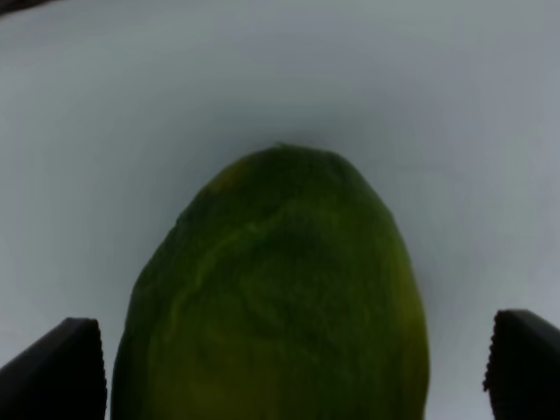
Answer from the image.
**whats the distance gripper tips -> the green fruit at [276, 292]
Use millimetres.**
30 mm

